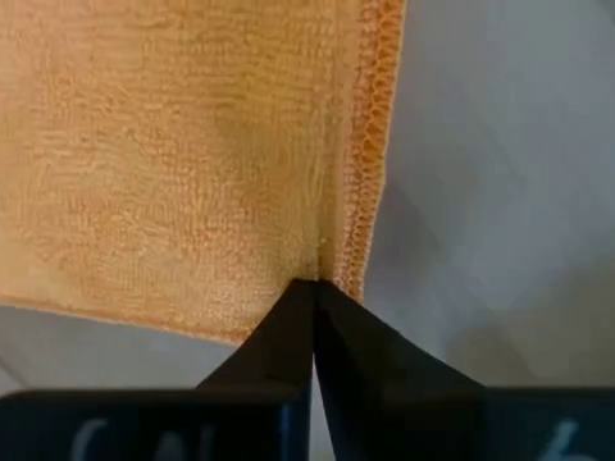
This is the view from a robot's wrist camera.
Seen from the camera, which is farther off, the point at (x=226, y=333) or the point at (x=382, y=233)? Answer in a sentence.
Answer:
Of the pair the point at (x=226, y=333) and the point at (x=382, y=233), the one farther out is the point at (x=226, y=333).
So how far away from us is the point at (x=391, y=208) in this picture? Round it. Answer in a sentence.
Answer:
The point at (x=391, y=208) lies at roughly 9 cm from the camera.
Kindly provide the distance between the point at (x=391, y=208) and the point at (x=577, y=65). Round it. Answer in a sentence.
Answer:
The point at (x=391, y=208) and the point at (x=577, y=65) sit about 4 cm from each other.
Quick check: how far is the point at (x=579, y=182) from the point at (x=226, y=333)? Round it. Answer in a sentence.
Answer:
Between the point at (x=579, y=182) and the point at (x=226, y=333), the distance is 9 cm.
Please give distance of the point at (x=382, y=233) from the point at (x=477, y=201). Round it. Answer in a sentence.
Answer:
Going straight from the point at (x=382, y=233) to the point at (x=477, y=201) covers 2 cm.
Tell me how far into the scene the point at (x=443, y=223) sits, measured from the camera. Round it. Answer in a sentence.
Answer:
The camera sees the point at (x=443, y=223) at a depth of 9 cm.
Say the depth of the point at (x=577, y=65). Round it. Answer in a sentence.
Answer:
The estimated depth of the point at (x=577, y=65) from the camera is 7 cm.
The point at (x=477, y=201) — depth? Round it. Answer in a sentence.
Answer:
The distance from the camera to the point at (x=477, y=201) is 9 cm.
